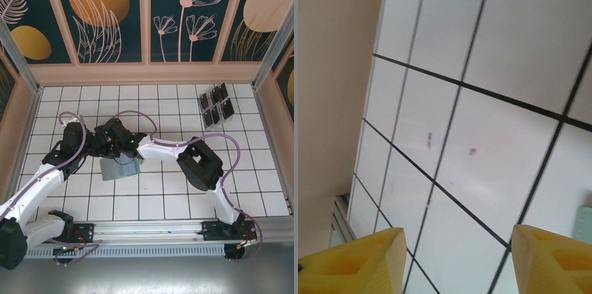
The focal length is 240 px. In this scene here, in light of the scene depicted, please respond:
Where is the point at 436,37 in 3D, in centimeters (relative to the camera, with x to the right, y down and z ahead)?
(-0.9, -11.1, 24.6)

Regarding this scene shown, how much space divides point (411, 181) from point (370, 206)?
127 millimetres

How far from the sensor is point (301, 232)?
492mm

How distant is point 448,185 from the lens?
23.0 cm

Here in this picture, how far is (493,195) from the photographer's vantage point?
188 mm

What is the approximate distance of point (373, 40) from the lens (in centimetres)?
36.7

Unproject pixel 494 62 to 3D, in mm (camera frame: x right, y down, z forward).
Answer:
(39, -66, 188)

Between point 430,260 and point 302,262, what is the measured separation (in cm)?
20.8

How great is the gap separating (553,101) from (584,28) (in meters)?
0.043

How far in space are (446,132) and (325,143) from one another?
29.6 centimetres

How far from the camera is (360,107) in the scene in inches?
17.29

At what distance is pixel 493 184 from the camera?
0.618 ft

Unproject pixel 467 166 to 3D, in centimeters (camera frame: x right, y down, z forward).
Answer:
(2.0, 1.7, 21.1)

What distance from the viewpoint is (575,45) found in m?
0.141

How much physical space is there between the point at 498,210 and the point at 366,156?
0.848 ft

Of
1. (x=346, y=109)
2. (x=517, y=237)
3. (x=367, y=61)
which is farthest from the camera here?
(x=346, y=109)

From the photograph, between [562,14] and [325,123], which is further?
[325,123]

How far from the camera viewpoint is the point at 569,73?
14.3cm

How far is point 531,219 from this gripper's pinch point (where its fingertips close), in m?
0.089

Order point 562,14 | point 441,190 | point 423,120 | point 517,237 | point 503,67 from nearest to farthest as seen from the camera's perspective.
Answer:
point 517,237
point 562,14
point 503,67
point 441,190
point 423,120

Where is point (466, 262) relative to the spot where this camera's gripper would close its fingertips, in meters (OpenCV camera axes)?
(0.014, 0.067, 0.119)

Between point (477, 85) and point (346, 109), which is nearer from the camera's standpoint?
point (477, 85)

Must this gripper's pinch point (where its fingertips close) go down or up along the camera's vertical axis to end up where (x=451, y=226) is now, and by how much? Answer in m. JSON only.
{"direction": "down", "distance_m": 0.040}

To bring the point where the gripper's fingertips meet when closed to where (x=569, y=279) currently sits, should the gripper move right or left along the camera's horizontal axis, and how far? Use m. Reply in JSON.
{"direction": "right", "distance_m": 0.024}

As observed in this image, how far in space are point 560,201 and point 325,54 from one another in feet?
1.281

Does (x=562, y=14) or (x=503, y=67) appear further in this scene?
(x=503, y=67)

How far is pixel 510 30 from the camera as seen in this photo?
0.176 meters
